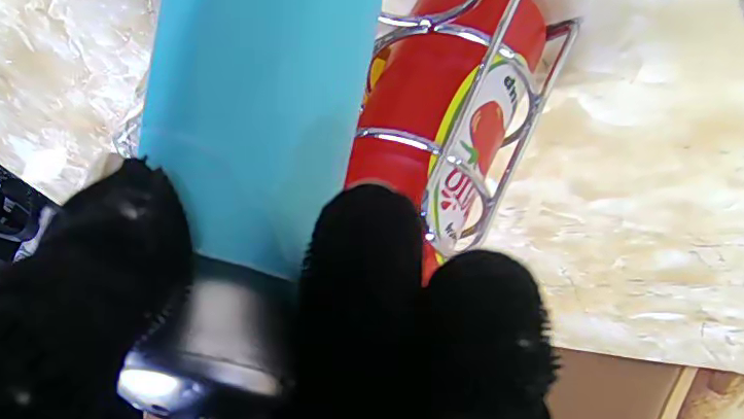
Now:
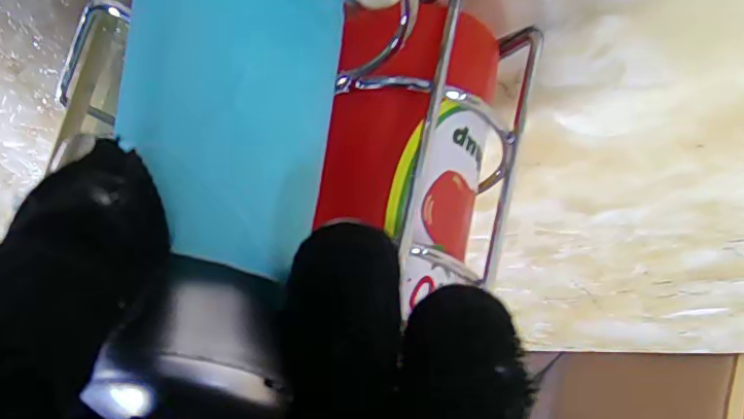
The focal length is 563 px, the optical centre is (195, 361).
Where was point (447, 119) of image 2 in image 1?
[498, 67]
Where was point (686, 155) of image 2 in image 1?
[675, 154]
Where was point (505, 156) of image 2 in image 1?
[535, 112]
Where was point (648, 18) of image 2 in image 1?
[666, 23]
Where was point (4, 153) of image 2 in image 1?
[91, 50]
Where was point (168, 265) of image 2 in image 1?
moved
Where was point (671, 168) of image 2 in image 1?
[661, 165]
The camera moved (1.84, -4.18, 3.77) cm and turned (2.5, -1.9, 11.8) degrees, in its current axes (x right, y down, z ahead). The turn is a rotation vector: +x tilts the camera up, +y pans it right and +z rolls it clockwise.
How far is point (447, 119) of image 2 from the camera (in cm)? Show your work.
Match in image 1: (498, 67)
Lens distortion: small
Without the rotation = (498, 67) rotated by (-2.5, 1.9, -11.8) degrees = (451, 36)
Shift in y = 36 − 119 = -83 px
Pixels from centre = 36 − 361 = -325 px
Depth = (focal length × move down − pixels from centre × move ahead) ÷ shift = (563 × (-4.18) − (-325) × 3.77) ÷ (-83) = (-2353.34 − (-1225.25)) ÷ (-83) = -1128.09 ÷ (-83) = 13.6 cm
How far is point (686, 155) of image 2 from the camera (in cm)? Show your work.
Match in image 1: (675, 154)
Lens distortion: too large to triangulate
Depth by eye ≈ 16.8 cm
